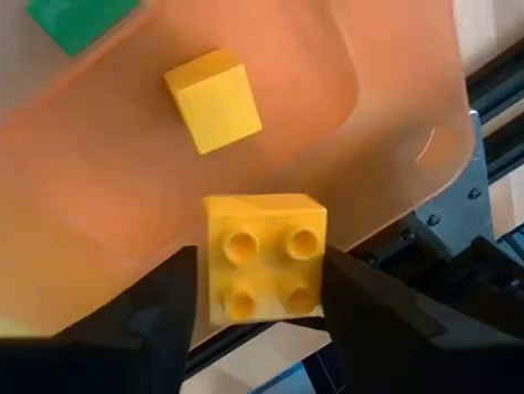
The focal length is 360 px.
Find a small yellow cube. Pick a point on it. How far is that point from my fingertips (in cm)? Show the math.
Where the fingertips would meet: pixel (265, 264), depth ~ 10.9 cm
Small yellow cube: pixel (211, 101), depth ~ 14.3 cm
Forward = object depth - fingertip depth = 14.3 - 10.9 = 3.4 cm
Right of the fingertips ~ -1.8 cm
Down from the fingertips ~ -5.8 cm
Total distance = sqrt(forward**2 + right**2 + down**2) = sqrt(3.4**2 + (-1.8)**2 + (-5.8)**2) = 7.0 cm
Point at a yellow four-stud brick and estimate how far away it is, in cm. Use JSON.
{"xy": [265, 260], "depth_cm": 9.4}
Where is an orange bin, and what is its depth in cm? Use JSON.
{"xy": [39, 213], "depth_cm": 18.9}
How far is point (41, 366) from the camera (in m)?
0.04
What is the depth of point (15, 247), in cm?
19.7
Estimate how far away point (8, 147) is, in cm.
16.6
